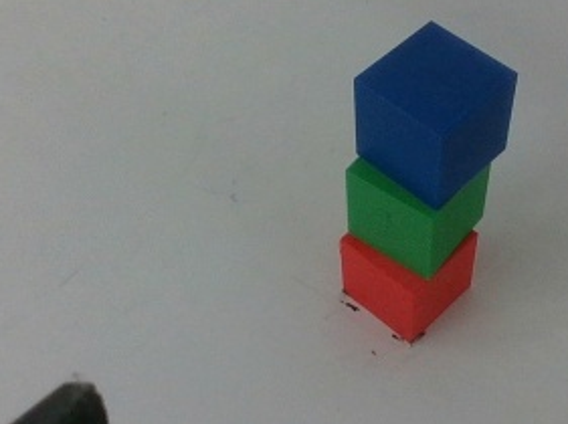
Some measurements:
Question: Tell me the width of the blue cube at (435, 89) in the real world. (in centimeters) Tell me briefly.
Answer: 6.8 centimeters, roughly.

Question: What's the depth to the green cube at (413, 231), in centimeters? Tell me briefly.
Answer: Looks like 41.2 centimeters.

